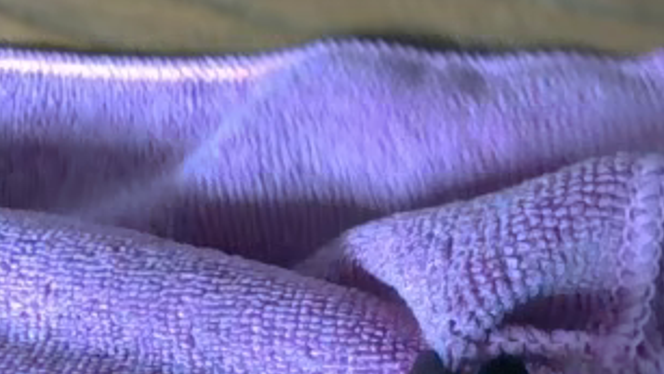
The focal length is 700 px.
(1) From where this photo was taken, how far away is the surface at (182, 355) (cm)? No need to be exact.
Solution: Looks like 14cm.
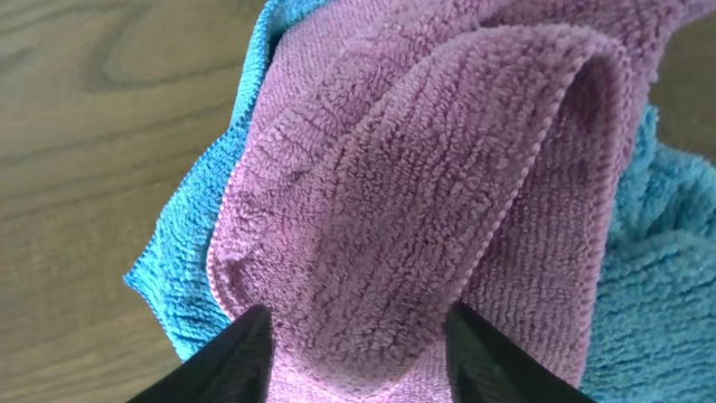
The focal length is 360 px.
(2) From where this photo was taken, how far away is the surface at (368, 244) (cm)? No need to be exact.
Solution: Looks like 10cm.
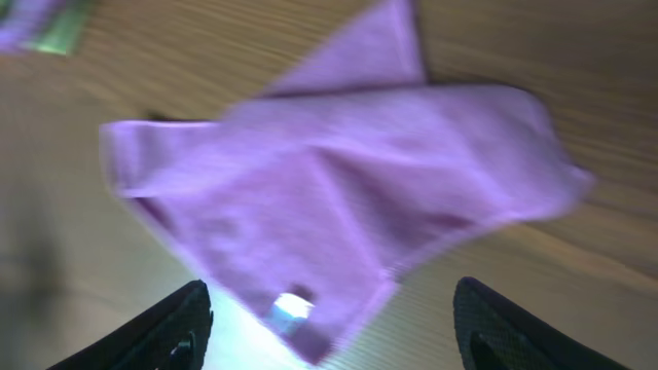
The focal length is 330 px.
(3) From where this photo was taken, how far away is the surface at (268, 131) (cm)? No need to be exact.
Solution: Looks like 27cm.
